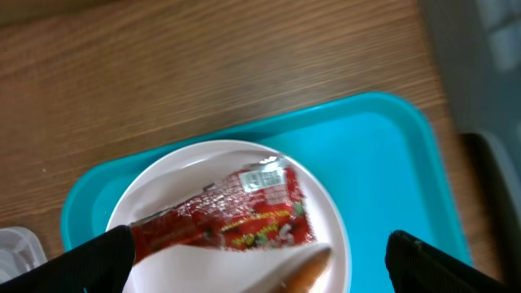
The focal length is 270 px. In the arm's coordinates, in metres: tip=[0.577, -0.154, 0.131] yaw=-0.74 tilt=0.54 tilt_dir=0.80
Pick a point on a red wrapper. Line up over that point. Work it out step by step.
Red wrapper: at (245, 215)
Spot straight below the gripper: (257, 204)
Gap right in the picture ~ -0.008 m
Gap up in the picture ~ -0.009 m
Picture right, in the arm's axes = (cos(yaw), sin(yaw)) = (cos(-0.74), sin(-0.74)) = (0.738, -0.674)
Picture up, in the arm's axes = (-sin(yaw), cos(yaw)) = (0.674, 0.738)
Move = gap right * picture right + gap up * picture up = -0.008 * (0.738, -0.674) + (-0.009) * (0.674, 0.738) = (-0.012, -0.001) m
Target = tip + move = (0.577, -0.154) + (-0.012, -0.001) = (0.565, -0.155) m
Distance to move = sqrt((-0.012)**2 + (-0.001)**2) = 0.012 m
Already lined up (within 0.02 m)? 0.012 < 0.02, so yes
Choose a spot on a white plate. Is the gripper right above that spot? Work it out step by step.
White plate: at (185, 268)
Spot straight below the gripper: (257, 204)
Gap right in the picture ~ -0.059 m
Gap up in the picture ~ -0.058 m
Picture right, in the arm's axes = (cos(yaw), sin(yaw)) = (cos(-0.74), sin(-0.74)) = (0.738, -0.674)
Picture up, in the arm's axes = (-sin(yaw), cos(yaw)) = (0.674, 0.738)
Move = gap right * picture right + gap up * picture up = -0.059 * (0.738, -0.674) + (-0.058) * (0.674, 0.738) = (-0.083, -0.003) m
Target = tip + move = (0.577, -0.154) + (-0.083, -0.003) = (0.494, -0.157) m
Distance to move = sqrt((-0.083)**2 + (-0.003)**2) = 0.083 m
Lined up (within 0.02 m)? 0.083 >= 0.02, so no
